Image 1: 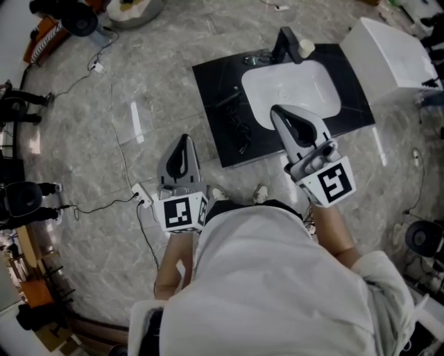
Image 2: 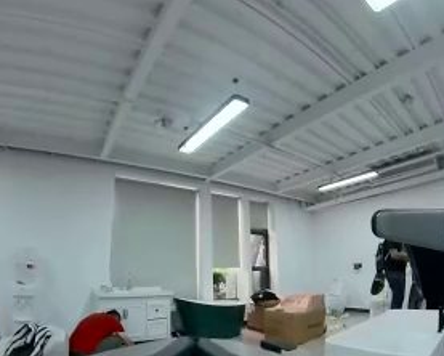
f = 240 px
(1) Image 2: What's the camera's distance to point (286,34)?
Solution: It's about 6.2 feet away.
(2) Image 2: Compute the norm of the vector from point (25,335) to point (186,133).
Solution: ~9.7 feet
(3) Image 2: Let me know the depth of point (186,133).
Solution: Somewhere near 10.6 feet.
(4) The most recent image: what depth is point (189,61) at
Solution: Roughly 6.9 feet.
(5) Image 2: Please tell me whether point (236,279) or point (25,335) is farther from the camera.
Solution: My answer is point (236,279).
